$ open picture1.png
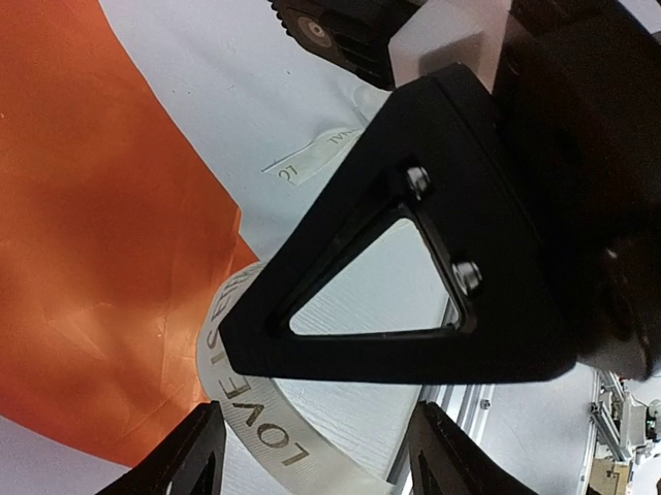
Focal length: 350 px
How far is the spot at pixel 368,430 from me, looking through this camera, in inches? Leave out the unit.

9.8

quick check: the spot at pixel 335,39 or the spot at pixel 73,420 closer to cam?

spot at pixel 335,39

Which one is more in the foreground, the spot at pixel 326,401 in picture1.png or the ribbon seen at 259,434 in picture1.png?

ribbon seen at 259,434 in picture1.png

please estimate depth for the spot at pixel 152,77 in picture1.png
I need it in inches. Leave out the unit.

9.2

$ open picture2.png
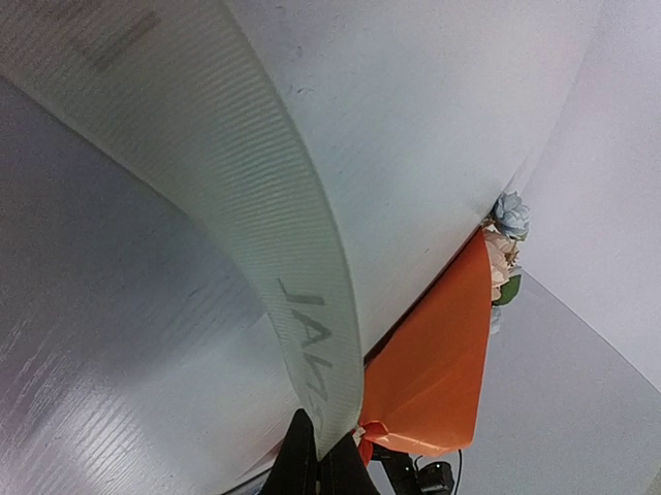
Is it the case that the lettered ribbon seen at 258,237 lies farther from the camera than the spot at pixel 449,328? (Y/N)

N

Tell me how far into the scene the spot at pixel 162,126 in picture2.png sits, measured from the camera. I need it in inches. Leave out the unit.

1.7

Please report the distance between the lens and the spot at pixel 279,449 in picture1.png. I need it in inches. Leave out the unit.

3.4

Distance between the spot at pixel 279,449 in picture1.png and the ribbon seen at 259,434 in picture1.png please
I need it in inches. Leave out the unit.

0.3

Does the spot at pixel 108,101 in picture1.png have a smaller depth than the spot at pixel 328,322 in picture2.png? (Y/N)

N

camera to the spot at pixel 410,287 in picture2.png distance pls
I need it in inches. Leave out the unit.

10.7

